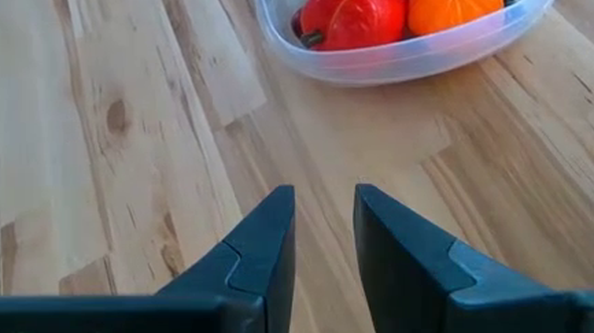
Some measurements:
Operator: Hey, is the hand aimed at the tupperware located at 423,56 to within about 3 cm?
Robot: No
